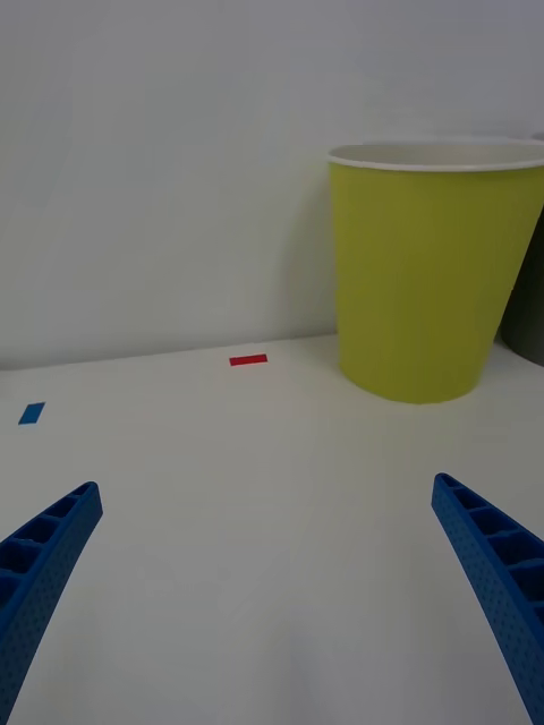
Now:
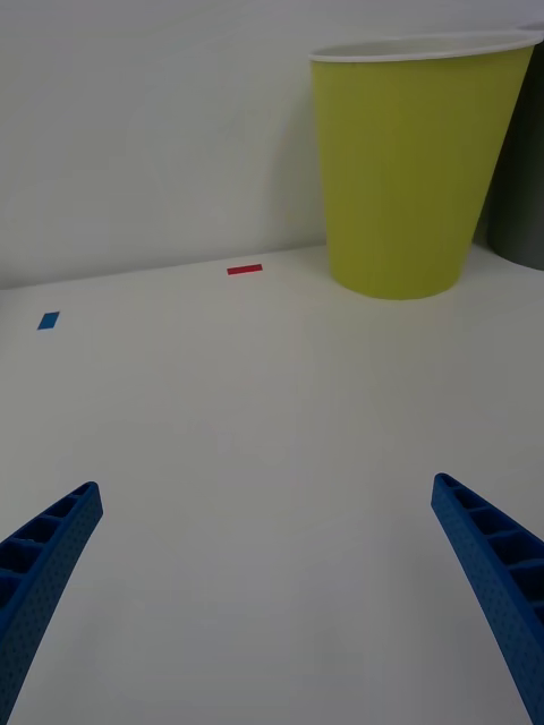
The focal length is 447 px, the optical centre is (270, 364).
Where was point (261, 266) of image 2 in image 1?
[265, 357]
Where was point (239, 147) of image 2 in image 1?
[248, 237]
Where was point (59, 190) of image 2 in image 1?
[56, 273]
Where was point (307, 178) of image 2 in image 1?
[317, 269]
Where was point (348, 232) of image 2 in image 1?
[362, 332]
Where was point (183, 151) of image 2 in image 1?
[189, 239]
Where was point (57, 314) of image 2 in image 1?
[42, 405]
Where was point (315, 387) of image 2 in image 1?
[329, 515]
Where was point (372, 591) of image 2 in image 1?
out of view
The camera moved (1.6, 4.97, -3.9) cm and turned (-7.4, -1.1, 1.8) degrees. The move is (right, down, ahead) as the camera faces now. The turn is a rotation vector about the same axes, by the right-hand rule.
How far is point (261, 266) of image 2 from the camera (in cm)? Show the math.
Match in image 1: (265, 357)
Lens distortion: small
Without the rotation = (265, 357) rotated by (7.4, 1.1, -1.8) degrees = (272, 299)
Shift in y = 299 − 266 = 33 px
Pixels from centre = 299 − 364 = -65 px
Depth = (focal length × move down − pixels from centre × move ahead) ÷ shift = (447 × 4.97 − (-65) × (-3.9)) ÷ 33 = (2221.59 − 253.5) ÷ 33 = 1968.09 ÷ 33 = 59.6 cm
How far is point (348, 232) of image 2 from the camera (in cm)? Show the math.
Match in image 1: (362, 332)
Lens distortion: small
Without the rotation = (362, 332) rotated by (7.4, 1.1, -1.8) degrees = (371, 270)
Shift in y = 270 − 232 = 38 px
Pixels from centre = 270 − 364 = -94 px
Depth = (focal length × move down − pixels from centre × move ahead) ÷ shift = (447 × 4.97 − (-94) × (-3.9)) ÷ 38 = (2221.59 − 366.6) ÷ 38 = 1854.99 ÷ 38 = 48.8 cm
